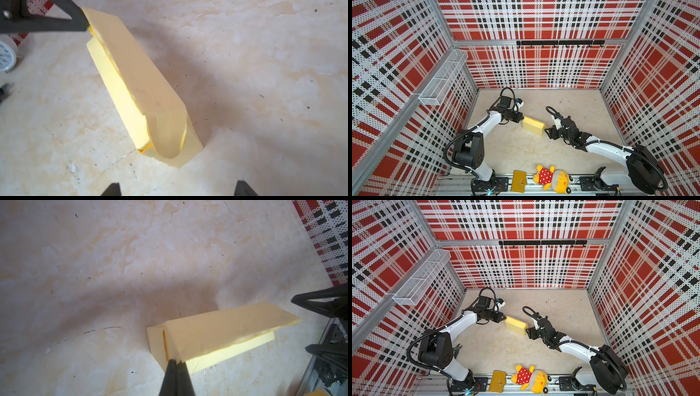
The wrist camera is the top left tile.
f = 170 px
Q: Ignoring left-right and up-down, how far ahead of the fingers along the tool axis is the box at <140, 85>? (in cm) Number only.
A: 6.3
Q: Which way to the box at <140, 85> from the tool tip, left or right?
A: left
